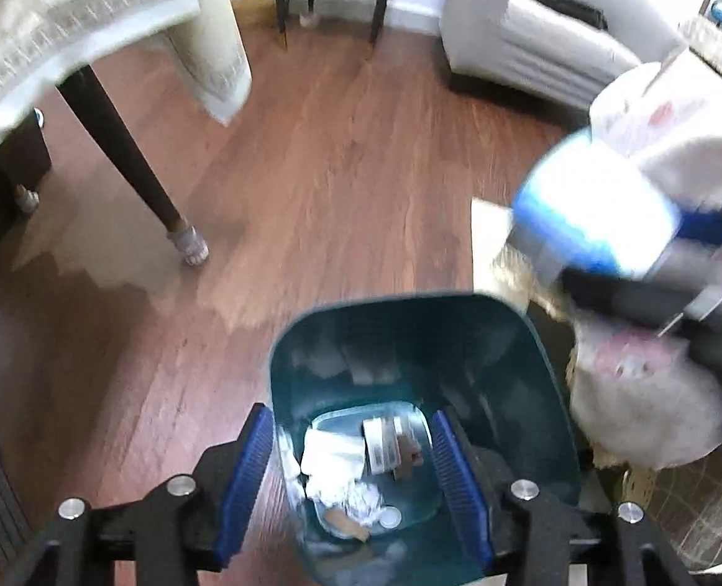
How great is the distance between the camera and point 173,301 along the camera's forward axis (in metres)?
0.582

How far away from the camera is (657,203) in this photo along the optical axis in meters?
0.119

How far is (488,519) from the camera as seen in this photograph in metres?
0.067

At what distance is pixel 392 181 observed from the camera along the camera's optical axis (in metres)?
0.784

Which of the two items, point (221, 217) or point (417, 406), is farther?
point (221, 217)

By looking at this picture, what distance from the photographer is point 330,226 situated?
699 mm

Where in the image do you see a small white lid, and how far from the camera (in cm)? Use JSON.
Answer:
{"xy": [390, 519], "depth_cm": 43.4}

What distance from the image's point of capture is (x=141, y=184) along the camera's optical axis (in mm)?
442

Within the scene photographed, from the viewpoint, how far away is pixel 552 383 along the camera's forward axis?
27.9 cm

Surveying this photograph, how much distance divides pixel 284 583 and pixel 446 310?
41.5cm

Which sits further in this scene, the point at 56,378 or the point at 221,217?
the point at 221,217

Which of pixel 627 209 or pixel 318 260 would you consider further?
pixel 318 260

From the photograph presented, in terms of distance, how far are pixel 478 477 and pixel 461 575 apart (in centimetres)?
21.4

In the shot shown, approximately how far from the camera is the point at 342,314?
0.983ft

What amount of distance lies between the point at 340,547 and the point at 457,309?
0.330 m

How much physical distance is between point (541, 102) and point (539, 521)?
4.642 feet

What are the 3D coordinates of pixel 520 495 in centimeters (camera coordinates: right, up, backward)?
(3.5, -4.3, -6.9)

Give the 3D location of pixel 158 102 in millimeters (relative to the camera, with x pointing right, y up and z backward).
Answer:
(-568, 555, -882)
